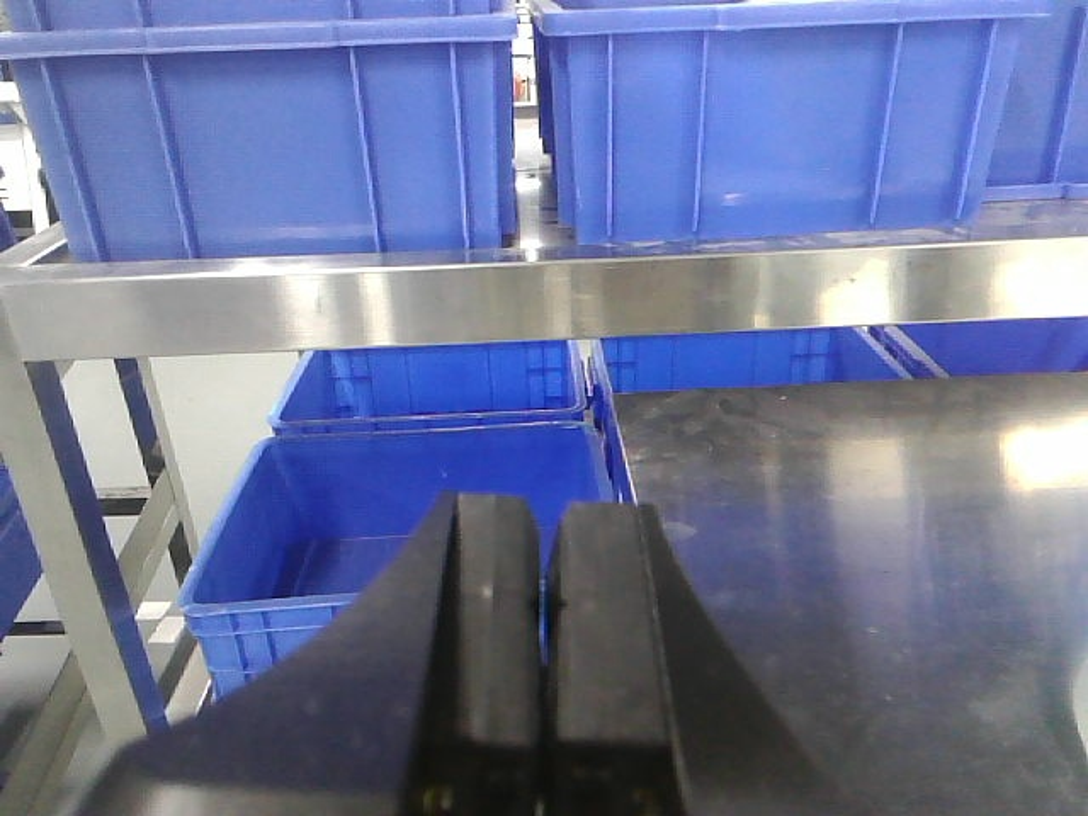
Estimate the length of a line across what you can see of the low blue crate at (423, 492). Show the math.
Physical size ≈ 50.4 cm
Endpoints: (181, 594), (585, 425)
Apparent size = √((585 - 181)² + (594 - 425)²) = 438 px
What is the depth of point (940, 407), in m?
0.577
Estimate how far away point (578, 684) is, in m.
0.081
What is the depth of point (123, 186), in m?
0.593
